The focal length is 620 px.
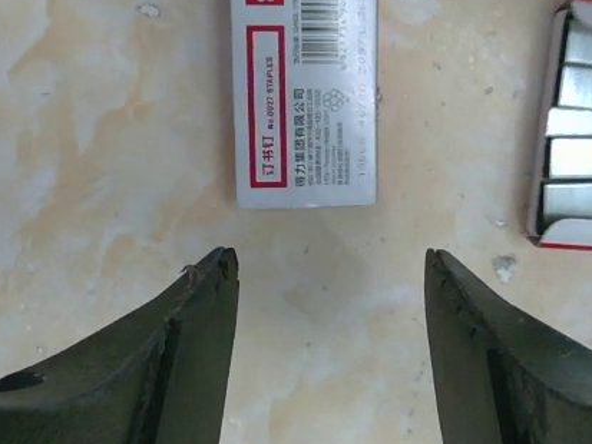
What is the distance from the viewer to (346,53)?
0.16 metres

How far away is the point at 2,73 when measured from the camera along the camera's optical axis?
17.0 cm

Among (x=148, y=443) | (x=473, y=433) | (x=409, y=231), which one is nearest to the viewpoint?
(x=148, y=443)

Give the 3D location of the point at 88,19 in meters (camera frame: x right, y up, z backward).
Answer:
(-0.056, 0.055, -0.168)

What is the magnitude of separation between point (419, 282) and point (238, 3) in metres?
0.10

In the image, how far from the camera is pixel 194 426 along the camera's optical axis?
0.10 m

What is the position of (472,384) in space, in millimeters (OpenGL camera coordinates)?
(28, -26, -99)

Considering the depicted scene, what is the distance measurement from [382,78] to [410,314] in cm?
7.3

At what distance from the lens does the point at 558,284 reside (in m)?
0.19

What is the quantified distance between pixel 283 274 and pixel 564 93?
0.10 metres

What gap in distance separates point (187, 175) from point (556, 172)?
0.11m

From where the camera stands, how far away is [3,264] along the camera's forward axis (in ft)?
0.59

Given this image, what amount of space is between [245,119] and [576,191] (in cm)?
9.9

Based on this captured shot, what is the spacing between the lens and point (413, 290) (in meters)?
0.19

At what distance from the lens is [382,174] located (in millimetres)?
182

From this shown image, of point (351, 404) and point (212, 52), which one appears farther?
point (351, 404)

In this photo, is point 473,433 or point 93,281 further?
point 93,281

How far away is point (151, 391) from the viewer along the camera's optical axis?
0.261 ft

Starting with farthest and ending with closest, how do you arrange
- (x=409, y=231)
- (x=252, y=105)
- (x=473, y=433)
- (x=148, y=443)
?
(x=409, y=231) > (x=252, y=105) > (x=473, y=433) > (x=148, y=443)

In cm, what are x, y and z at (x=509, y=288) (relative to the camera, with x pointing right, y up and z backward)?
(6.7, -2.1, -19.2)

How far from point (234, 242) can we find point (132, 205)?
0.101ft

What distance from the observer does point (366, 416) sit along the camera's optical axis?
19.7 centimetres
